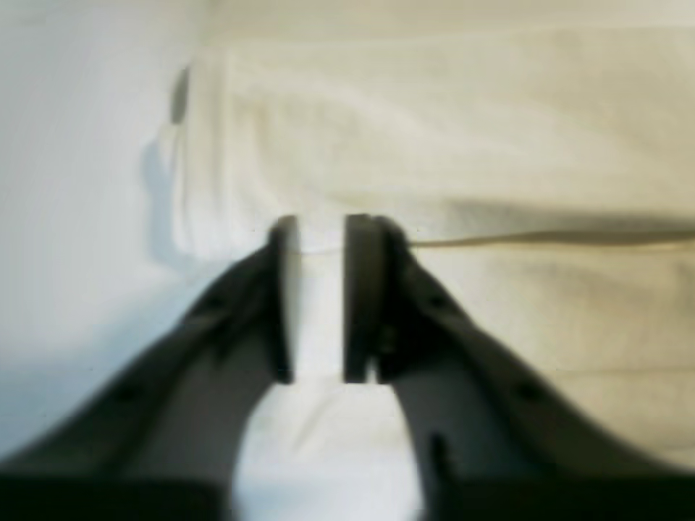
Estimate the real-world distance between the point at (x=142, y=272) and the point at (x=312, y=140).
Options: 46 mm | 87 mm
87 mm
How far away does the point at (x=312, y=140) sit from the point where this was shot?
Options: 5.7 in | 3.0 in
5.7 in
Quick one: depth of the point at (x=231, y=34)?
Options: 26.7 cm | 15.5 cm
15.5 cm
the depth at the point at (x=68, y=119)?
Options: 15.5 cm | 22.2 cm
15.5 cm
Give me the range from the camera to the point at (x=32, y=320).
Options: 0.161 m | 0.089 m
0.161 m
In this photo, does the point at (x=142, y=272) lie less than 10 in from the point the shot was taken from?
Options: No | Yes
Yes
